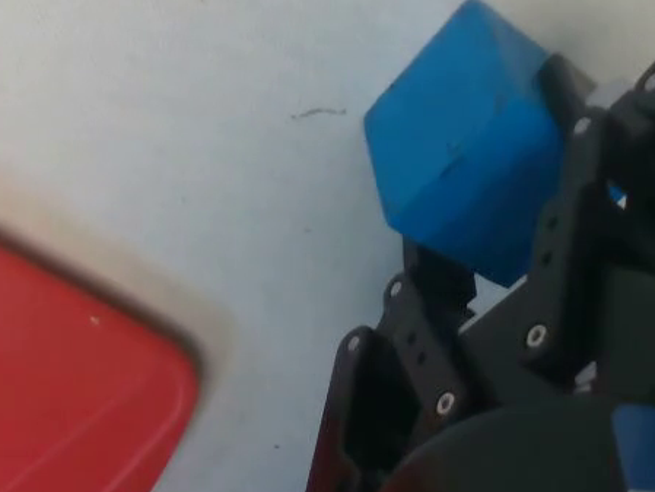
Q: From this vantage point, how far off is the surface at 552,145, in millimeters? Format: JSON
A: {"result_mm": 216}
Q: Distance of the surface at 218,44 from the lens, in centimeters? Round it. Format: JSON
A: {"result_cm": 24}
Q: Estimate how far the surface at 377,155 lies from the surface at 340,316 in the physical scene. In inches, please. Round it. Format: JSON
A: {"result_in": 3}
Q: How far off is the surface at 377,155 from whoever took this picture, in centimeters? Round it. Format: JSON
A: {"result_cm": 26}
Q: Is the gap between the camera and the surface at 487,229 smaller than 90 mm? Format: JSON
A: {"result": false}
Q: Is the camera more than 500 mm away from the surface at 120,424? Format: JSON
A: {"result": false}
